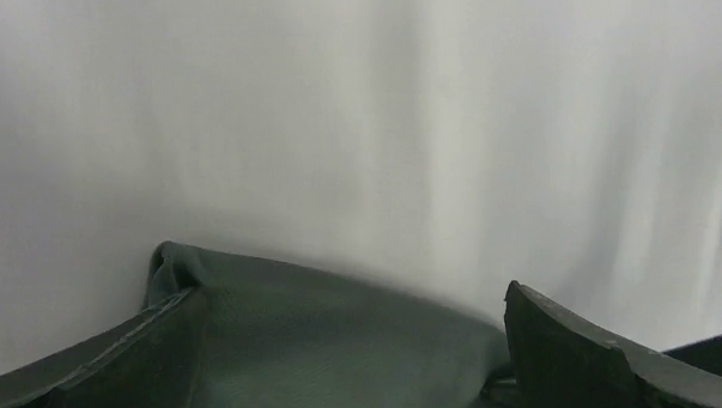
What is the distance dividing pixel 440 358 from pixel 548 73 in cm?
12.7

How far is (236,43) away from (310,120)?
0.103 ft

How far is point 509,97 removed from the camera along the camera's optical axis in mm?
209

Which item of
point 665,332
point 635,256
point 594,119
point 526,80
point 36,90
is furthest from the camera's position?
point 665,332

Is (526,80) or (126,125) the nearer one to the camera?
(126,125)

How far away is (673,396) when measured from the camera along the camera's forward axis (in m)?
0.070

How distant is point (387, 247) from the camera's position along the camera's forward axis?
0.190 meters

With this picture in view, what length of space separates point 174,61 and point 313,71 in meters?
0.041

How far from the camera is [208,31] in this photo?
13.8 cm

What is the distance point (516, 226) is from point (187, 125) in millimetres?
151

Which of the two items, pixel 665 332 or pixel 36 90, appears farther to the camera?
pixel 665 332

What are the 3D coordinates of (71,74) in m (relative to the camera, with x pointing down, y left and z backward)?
(-0.030, 0.068, -0.122)

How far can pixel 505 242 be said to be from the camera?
23.0 cm

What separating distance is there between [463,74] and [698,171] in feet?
0.724

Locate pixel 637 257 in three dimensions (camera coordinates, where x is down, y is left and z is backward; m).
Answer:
(0.032, -0.165, -0.306)

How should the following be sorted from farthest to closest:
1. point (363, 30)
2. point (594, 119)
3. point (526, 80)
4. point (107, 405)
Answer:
point (594, 119) > point (526, 80) > point (363, 30) > point (107, 405)

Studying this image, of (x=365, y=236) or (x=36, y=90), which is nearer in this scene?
(x=36, y=90)

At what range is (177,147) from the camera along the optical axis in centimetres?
13.9

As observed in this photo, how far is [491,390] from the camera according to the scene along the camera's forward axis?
23.1cm

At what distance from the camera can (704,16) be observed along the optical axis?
283mm

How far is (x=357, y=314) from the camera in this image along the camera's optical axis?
17.5 centimetres

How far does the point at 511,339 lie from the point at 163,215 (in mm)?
101

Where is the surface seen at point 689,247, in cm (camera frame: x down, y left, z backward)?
(2.9, -22.0, -34.4)
